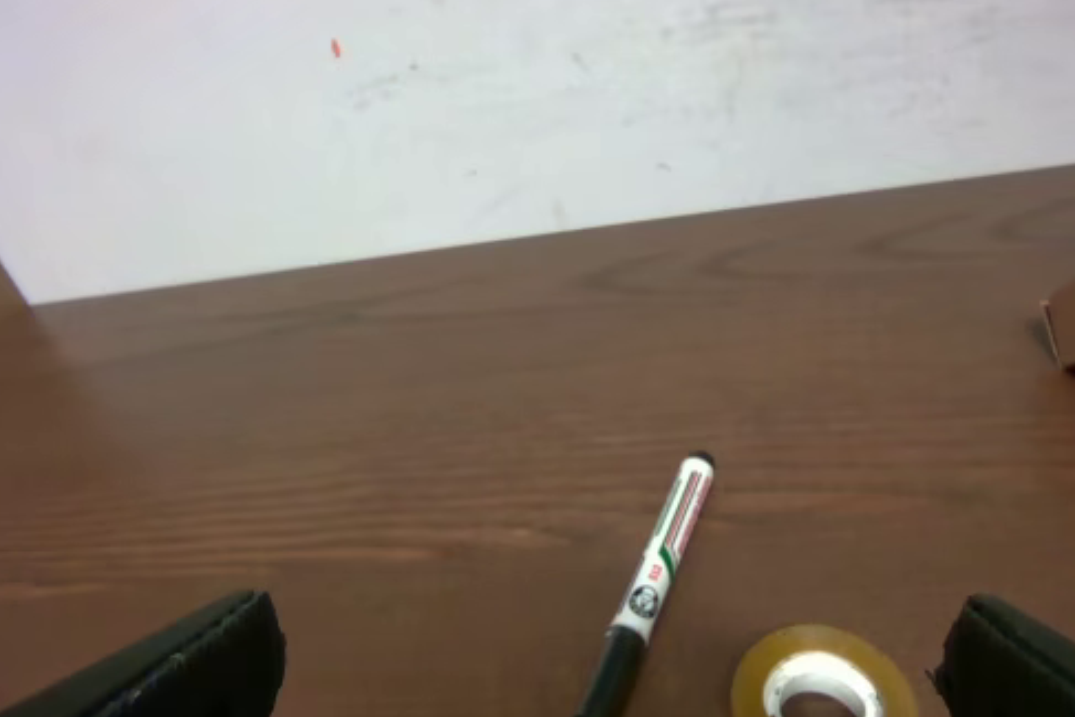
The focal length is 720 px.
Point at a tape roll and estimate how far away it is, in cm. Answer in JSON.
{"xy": [809, 658], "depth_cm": 23.2}
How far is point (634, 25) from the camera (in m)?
0.516
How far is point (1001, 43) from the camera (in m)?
0.520
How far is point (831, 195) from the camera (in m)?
0.587
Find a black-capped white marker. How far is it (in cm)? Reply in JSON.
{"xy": [632, 625], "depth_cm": 26.0}
